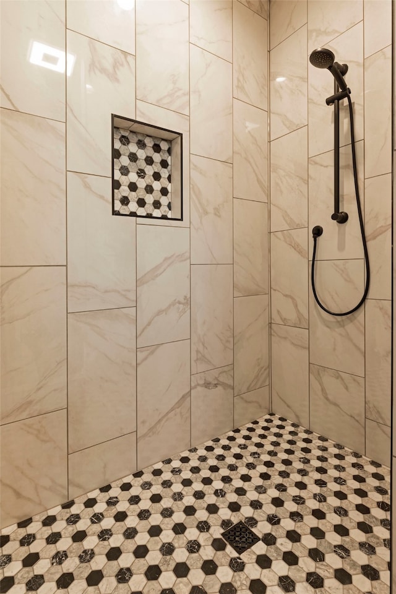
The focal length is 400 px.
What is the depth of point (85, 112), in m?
1.676
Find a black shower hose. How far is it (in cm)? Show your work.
Position in the image: (361, 231)
Edges: (340, 314), (349, 95)
Apparent size = √((349 - 340)² + (314 - 95)²) = 219 px
Real size ≈ 104.1 cm
Distance from the camera = focal length · real size / apparent size = 400 · 104.1 / 219 = 190.1 cm
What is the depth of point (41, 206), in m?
1.592
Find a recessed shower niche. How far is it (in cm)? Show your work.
Position in the image: (146, 171)
Edges: (135, 120), (157, 218)
Apparent size = √((157 - 135)² + (218 - 120)²) = 100 px
Real size ≈ 48.8 cm
Distance from the camera = focal length · real size / apparent size = 400 · 48.8 / 100 = 195.2 cm
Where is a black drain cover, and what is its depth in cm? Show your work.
Position in the image: (240, 537)
Edges: (223, 532), (257, 542)
Apparent size = √((257 - 223)² + (542 - 532)²) = 35 px
Real size ≈ 13.0 cm
Distance from the camera = focal length · real size / apparent size = 400 · 13.0 / 35 = 148.6 cm
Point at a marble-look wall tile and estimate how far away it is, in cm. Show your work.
Position in the image: (96, 101)
Edges: (89, 172), (101, 43)
Apparent size = √((101 - 89)² + (172 - 43)²) = 130 px
Real size ≈ 54.8 cm
Distance from the camera = focal length · real size / apparent size = 400 · 54.8 / 130 = 168.6 cm
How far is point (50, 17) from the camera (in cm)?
158.6
